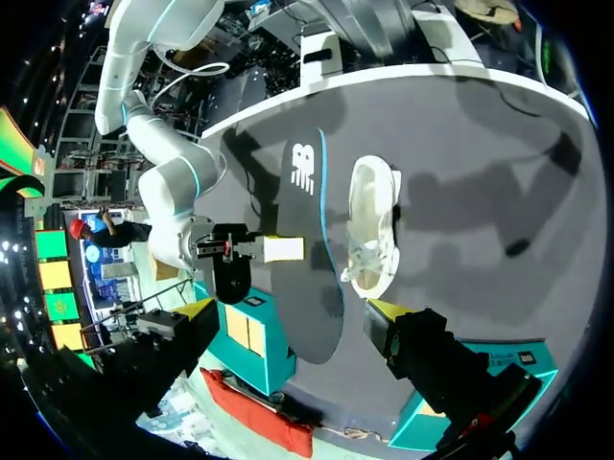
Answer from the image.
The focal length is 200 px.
Point x=352, y=155 is at a depth of 0.45 m.
Along the camera's viewing axis, point x=210, y=283 is 0.25 m out.
Point x=263, y=87 appears at a camera distance of 1.59 m.
Point x=236, y=100 sits 1.82 m from the camera.
The camera is separated from point x=187, y=383 by 3.34 m.
Point x=253, y=192 is at a depth of 0.64 m.
Point x=147, y=168 appears at a camera distance of 1.63 m.
